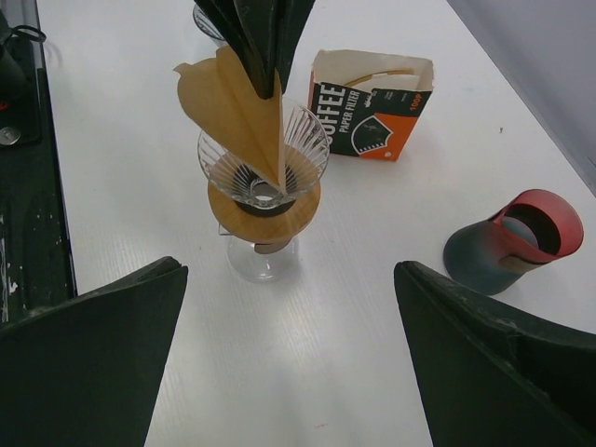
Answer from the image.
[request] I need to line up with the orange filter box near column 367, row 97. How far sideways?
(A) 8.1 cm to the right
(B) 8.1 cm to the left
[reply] (A) 8.1 cm to the right
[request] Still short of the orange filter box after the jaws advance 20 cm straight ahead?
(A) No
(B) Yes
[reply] (B) Yes
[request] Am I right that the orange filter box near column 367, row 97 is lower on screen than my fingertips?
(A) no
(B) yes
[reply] (A) no
